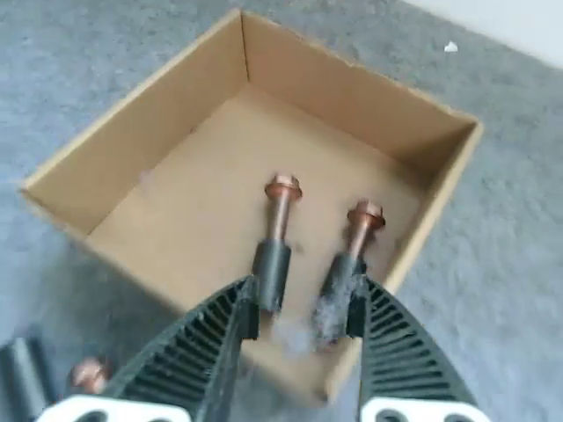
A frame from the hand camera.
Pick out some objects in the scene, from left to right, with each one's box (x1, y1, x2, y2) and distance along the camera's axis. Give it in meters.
cardboard box: [23, 11, 482, 401], 0.221 m
copper bolt: [69, 357, 111, 394], 0.164 m
copper bolt: [265, 174, 303, 240], 0.207 m
copper bolt: [347, 200, 385, 258], 0.204 m
small white scrap: [444, 40, 458, 53], 0.295 m

